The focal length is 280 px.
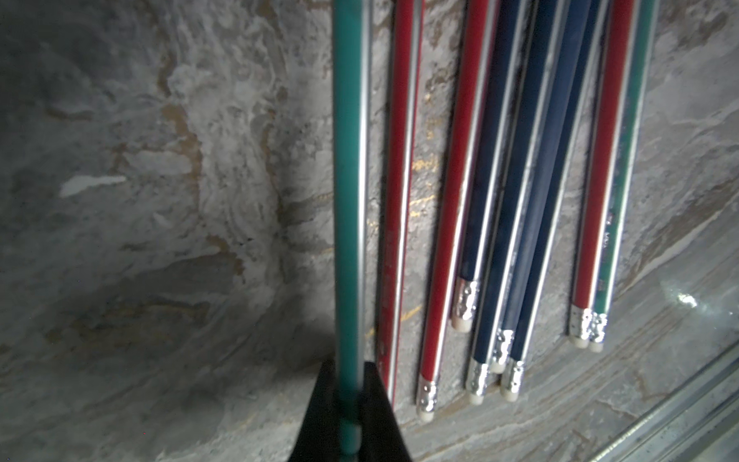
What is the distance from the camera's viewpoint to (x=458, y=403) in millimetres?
126

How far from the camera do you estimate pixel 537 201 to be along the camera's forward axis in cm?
9.8

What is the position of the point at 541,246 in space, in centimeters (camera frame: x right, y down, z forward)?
(6.2, 0.5, 10.5)

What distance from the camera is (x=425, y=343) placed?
0.351 ft

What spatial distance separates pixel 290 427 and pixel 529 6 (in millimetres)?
153

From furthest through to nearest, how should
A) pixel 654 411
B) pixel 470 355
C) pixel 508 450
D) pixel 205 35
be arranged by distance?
pixel 654 411 → pixel 508 450 → pixel 470 355 → pixel 205 35

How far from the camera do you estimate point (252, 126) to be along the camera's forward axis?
0.071m

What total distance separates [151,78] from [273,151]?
0.102 feet

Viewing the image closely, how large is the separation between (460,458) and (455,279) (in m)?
0.094

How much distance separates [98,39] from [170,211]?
1.51 inches

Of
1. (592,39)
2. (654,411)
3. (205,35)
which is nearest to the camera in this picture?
(205,35)

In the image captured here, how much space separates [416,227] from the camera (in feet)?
0.311

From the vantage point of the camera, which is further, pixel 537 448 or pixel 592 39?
pixel 537 448

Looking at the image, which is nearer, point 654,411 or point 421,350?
point 421,350

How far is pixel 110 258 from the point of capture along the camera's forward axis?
0.071 m

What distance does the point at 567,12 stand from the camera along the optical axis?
0.083 m

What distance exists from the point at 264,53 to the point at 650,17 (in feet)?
0.382

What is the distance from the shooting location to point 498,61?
0.083 meters

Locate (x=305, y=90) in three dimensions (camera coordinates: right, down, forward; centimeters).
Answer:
(-1.7, -3.5, 7.3)

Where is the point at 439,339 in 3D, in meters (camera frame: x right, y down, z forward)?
(0.025, 0.036, 0.104)

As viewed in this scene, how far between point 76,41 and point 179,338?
0.245 ft

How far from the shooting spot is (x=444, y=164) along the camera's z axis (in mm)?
91

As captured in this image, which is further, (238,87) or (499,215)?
(499,215)
